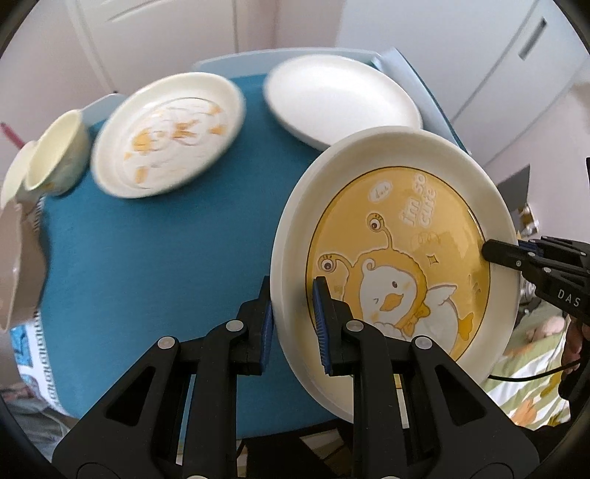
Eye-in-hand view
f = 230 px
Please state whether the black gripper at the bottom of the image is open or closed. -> The gripper is open, with a gap between its two fingers.
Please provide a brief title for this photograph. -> Tableware on a Blue Surface
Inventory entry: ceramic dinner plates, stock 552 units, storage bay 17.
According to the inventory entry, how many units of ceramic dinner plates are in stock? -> 552 units
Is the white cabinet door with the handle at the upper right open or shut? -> Shut
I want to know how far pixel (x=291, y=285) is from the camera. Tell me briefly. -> 10.4cm, roughly.
